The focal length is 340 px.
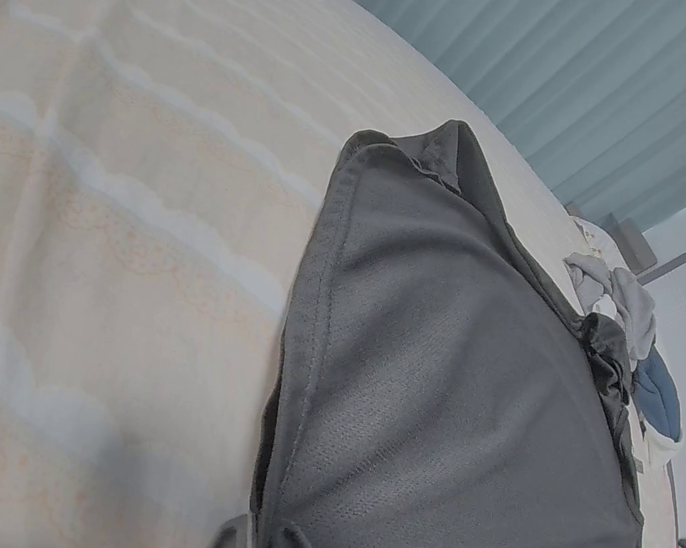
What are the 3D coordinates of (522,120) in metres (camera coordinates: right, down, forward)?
(0.782, -0.670, 1.438)

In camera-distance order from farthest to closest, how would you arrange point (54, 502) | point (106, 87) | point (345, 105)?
point (345, 105) → point (106, 87) → point (54, 502)

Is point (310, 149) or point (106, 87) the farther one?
point (310, 149)

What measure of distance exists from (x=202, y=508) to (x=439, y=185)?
30.6 centimetres

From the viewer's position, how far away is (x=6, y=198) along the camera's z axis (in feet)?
0.260

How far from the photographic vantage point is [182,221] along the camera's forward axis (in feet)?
0.396

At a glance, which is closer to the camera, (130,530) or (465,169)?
(130,530)

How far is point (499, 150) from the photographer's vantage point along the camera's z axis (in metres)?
0.811

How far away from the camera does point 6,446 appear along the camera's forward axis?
0.049m

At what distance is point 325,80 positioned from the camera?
0.306m

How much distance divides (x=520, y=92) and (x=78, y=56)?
5.428ft

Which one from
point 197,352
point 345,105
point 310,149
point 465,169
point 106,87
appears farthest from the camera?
point 465,169

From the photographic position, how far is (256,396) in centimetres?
10.4

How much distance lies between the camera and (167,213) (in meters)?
0.118

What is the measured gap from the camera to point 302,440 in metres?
0.109

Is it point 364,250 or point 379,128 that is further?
point 379,128

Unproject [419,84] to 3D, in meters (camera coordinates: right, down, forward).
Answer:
(0.149, -0.344, 0.618)

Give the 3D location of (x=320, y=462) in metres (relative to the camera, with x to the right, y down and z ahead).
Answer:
(-0.006, 0.065, 0.109)

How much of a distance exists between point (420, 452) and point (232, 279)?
0.110 meters

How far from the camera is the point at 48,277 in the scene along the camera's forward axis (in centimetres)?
7.8

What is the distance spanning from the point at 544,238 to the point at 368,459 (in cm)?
60.3

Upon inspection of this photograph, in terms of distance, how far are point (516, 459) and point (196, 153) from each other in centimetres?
24.9

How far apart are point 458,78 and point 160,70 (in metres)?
1.537
